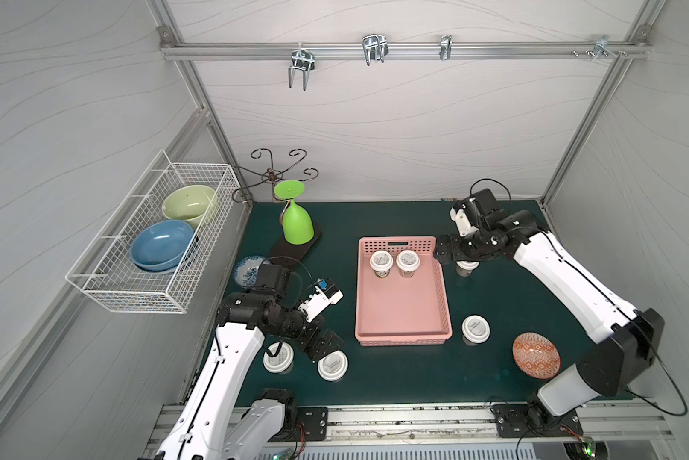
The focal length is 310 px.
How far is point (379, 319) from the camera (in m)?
0.914
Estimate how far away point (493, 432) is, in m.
0.746
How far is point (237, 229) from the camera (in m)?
1.187
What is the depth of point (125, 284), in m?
0.635
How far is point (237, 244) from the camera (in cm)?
115.8
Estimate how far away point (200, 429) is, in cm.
39.7
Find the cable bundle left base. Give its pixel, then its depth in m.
(286, 454), 0.700 m
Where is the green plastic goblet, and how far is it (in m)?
(297, 226), 0.854 m
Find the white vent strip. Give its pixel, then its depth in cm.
(354, 454), 71.3 cm
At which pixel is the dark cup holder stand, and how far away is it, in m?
(271, 175), 0.851 m
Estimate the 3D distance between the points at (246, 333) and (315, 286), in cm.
20.0
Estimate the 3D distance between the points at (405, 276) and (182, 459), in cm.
70.7
